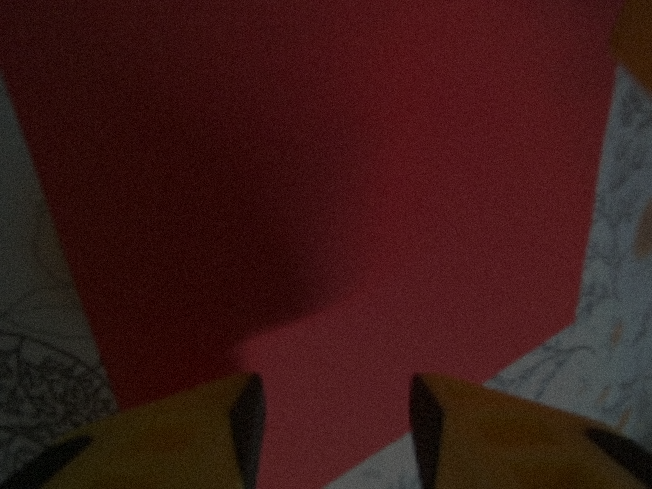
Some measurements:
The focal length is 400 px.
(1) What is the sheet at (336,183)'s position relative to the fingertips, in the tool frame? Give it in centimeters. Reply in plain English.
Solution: The three-part move needed to put the fingertips on the sheet at (336,183) is 0.0 cm to the left, 4.2 cm up and 2.7 cm forward.
